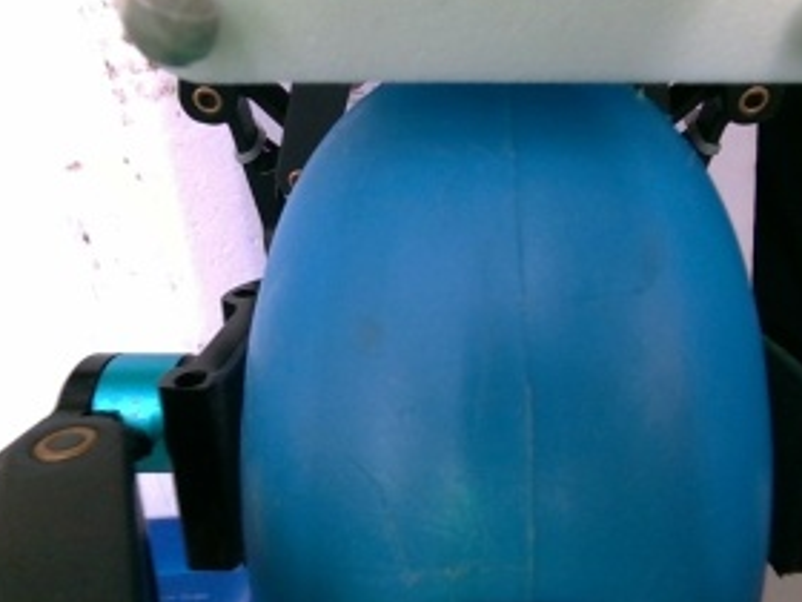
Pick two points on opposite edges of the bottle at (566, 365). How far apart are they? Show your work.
True span ≈ 5.9 cm
Endpoints: (247, 365), (763, 365)
Span in pixels = 763 − 247 = 516 px
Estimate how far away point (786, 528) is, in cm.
8.4
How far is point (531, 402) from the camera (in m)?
0.062
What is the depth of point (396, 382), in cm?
6.4
